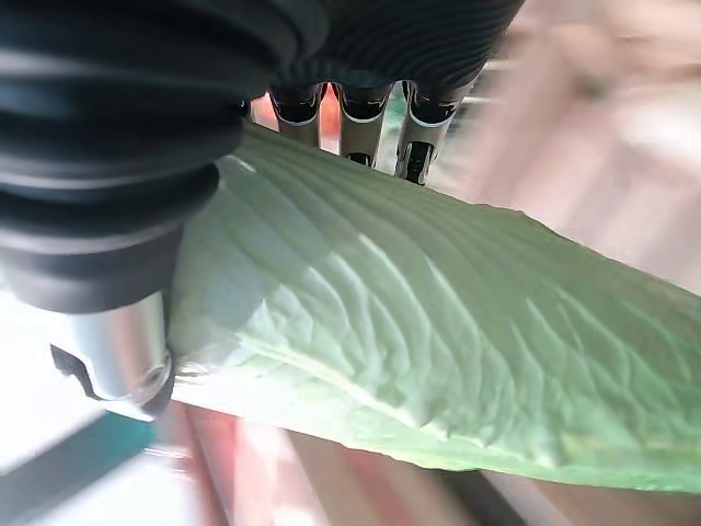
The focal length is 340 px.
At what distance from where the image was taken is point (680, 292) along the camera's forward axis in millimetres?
118

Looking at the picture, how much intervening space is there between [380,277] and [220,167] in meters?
0.050

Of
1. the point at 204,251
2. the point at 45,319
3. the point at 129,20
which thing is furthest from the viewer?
the point at 204,251

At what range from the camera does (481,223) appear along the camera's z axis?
10.7 cm

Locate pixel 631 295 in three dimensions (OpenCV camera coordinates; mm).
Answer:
(92, 5, 107)

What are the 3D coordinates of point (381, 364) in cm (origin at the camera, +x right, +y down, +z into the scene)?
(1.3, 2.2, 9.0)

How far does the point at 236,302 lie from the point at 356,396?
4.0 centimetres

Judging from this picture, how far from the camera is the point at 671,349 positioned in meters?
0.101

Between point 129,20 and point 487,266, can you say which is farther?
point 487,266

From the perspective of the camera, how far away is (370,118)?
126 mm

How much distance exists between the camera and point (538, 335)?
9.8 centimetres

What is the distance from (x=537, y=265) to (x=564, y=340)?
23 mm

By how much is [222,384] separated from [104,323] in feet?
0.128

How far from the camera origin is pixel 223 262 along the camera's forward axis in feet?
0.285

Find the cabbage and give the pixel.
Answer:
[438, 339]

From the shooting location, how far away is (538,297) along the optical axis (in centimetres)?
10.0

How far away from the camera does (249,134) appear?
100 mm
